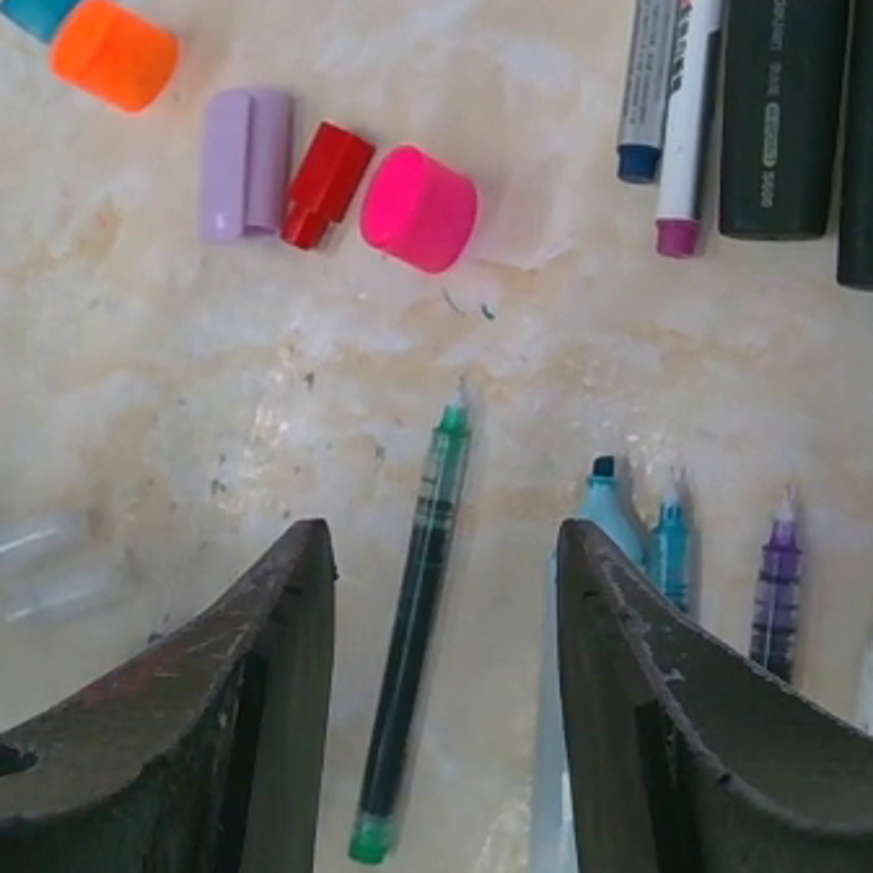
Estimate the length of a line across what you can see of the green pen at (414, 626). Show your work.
True size ≈ 12.2 cm
Endpoints: (368, 864), (461, 386)
Size in pixels = √((461 − 368)² + (864 − 386)²) = 487 px
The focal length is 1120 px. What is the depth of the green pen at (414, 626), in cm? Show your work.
Depth = focal length × true size / size in pixels = 1120 × 12.2 / 487 = 28.1 cm
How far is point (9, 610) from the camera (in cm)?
33.7
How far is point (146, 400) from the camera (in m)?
0.327
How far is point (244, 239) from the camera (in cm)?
31.9
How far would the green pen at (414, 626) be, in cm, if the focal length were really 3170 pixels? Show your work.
Depth = focal length × true size / size in pixels = 3170 × 12.2 / 487 = 79.4 cm
